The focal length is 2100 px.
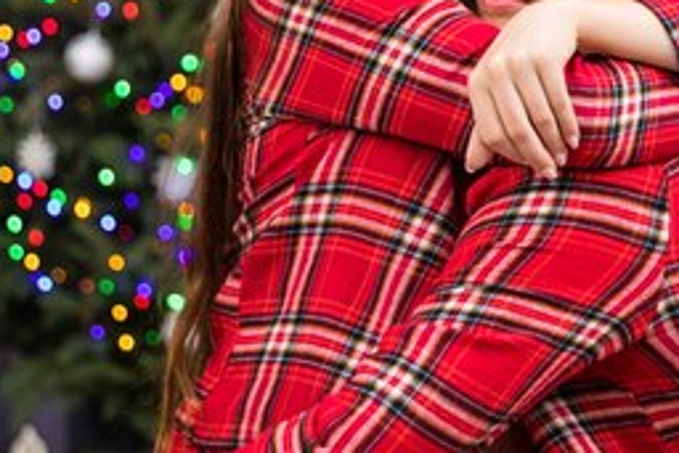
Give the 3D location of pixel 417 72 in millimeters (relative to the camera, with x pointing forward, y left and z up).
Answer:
(1519, -57, 111)

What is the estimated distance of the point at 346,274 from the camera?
1.53 metres

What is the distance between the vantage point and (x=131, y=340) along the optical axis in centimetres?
411

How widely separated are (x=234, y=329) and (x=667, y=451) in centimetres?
35

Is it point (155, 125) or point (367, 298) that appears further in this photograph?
point (155, 125)

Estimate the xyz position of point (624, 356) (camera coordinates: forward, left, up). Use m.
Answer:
(1.47, -0.20, -0.09)

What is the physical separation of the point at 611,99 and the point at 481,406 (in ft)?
0.75

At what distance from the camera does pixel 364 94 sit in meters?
1.55

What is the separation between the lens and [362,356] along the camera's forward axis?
1.48 meters

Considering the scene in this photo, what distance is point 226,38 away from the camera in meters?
1.78

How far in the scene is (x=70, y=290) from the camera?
4.25m

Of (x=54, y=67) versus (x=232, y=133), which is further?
(x=54, y=67)

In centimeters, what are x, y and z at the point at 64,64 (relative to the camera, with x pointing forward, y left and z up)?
(414, 54, 32)

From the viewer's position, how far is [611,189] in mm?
1427

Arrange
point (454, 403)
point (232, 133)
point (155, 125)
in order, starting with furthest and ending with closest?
point (155, 125), point (232, 133), point (454, 403)

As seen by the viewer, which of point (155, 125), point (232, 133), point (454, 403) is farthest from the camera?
point (155, 125)

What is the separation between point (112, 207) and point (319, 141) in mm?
2657

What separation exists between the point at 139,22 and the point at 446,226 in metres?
2.59

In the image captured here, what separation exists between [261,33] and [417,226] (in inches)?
9.4

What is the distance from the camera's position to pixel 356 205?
153 cm

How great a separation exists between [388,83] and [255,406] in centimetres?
25

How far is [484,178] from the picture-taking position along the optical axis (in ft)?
4.87

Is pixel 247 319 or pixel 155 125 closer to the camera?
pixel 247 319
